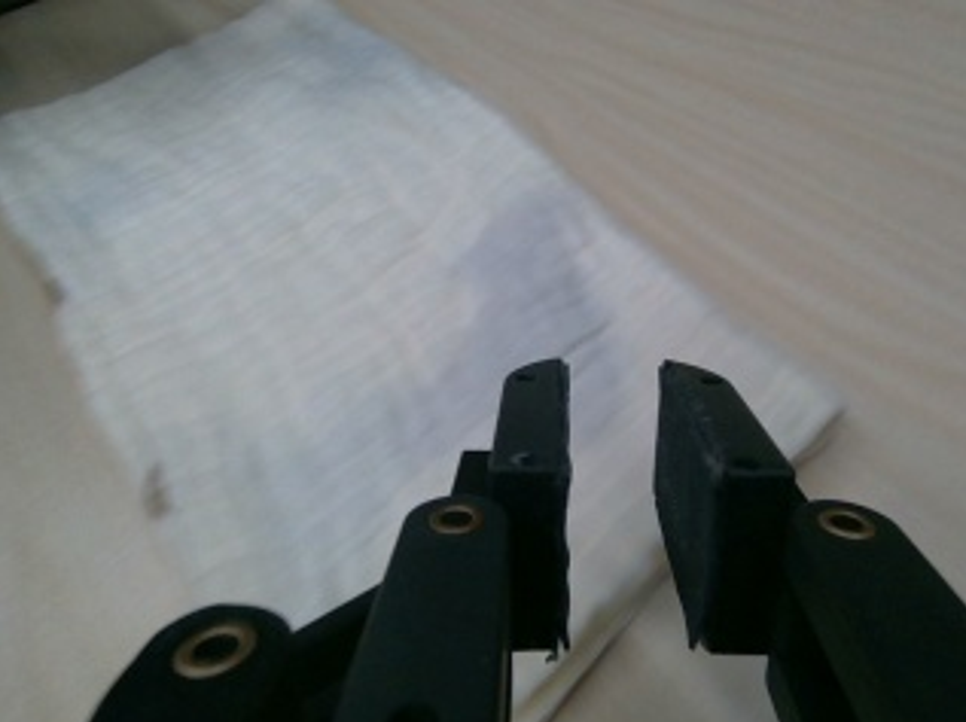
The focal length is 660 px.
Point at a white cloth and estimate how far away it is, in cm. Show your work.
Position in the image: (309, 236)
Opposite edges: (174, 554), (517, 138)
Apparent span = √((517 - 174)² + (554 - 138)²) = 539 px
Physical span ≈ 16.4 cm
Distance from the camera = focal length · physical span / apparent span = 660 · 16.4 / 539 = 20.1 cm
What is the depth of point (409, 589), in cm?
6.0
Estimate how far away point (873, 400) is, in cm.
16.2
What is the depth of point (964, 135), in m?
0.212
